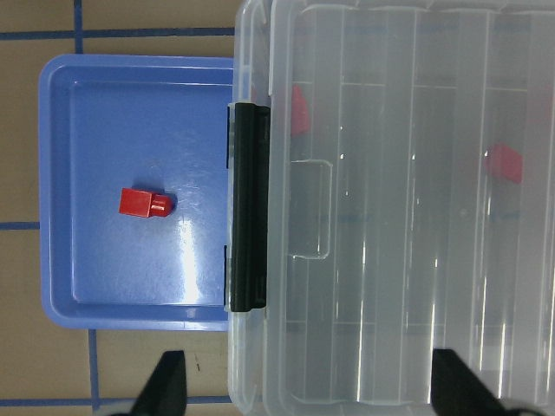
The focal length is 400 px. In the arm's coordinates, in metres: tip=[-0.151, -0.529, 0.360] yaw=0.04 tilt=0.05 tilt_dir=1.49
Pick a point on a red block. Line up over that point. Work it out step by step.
Red block: pixel (501, 160)
Spot straight below the gripper: (292, 262)
Gap right in the image ≈ 0.181 m
Gap up in the image ≈ 0.088 m
Image right, in the arm's axes = (cos(yaw), sin(yaw)) = (cos(0.04), sin(0.04)) = (0.999, 0.040)
Image up, in the arm's axes = (-sin(yaw), cos(yaw)) = (-0.040, 0.999)
Move = gap right × image right + gap up × image up = 0.181 × (0.999, 0.040) + 0.088 × (-0.040, 0.999) = (0.177, 0.095) m
New position = tip + move = (-0.151, -0.529) + (0.177, 0.095) = (0.026, -0.434) m
Length of the move = √(0.177² + 0.095²) = 0.201 m
Already lined up (within 0.02 m)? 0.201 ≥ 0.02, so no
